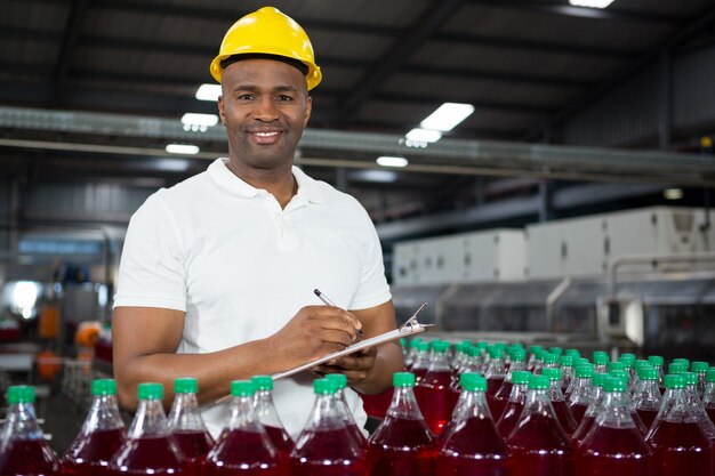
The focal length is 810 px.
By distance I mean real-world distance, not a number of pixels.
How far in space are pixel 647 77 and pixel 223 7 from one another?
17.8ft

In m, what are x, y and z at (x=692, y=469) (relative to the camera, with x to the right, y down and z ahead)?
(0.50, 0.35, 1.22)

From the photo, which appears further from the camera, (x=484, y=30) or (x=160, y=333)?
(x=484, y=30)

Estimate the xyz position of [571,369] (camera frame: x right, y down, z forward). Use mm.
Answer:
(418, 256, 1585)

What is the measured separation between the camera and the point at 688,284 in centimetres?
618

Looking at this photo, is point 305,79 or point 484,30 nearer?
point 305,79

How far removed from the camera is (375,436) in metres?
1.18

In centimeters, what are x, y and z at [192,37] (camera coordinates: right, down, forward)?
(-184, -224, 907)

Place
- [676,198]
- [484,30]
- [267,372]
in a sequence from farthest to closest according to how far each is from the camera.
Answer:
[676,198]
[484,30]
[267,372]

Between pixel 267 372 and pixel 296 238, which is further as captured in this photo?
pixel 296 238

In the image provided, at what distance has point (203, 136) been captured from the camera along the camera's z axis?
16.9ft

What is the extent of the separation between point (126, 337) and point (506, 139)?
1148 centimetres

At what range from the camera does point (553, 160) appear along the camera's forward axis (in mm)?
6223

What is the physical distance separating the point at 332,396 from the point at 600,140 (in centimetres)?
1074

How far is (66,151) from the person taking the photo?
530cm

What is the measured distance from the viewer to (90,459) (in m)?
1.02

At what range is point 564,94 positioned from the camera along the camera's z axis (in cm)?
1123

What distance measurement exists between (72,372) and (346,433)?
7559mm

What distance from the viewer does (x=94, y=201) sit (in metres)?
16.4

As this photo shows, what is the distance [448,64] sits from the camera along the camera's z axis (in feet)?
33.1

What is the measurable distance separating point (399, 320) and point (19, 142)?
20.9ft

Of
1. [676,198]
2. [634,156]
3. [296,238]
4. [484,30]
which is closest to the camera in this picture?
[296,238]

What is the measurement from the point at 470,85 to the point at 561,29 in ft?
5.81
